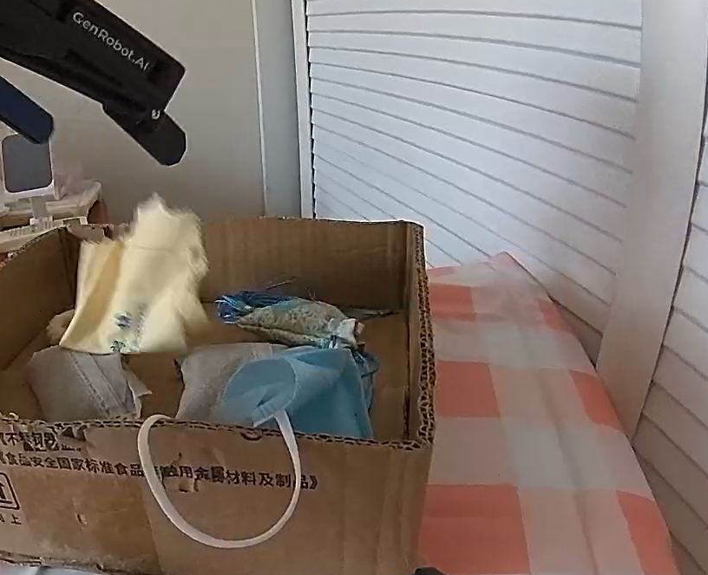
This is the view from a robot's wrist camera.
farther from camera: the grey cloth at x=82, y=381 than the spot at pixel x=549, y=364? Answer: No
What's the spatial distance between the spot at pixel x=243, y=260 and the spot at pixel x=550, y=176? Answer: About 0.259 m
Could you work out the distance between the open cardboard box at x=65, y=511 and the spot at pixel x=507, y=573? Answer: About 0.181 m
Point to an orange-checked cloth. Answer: x=525, y=433
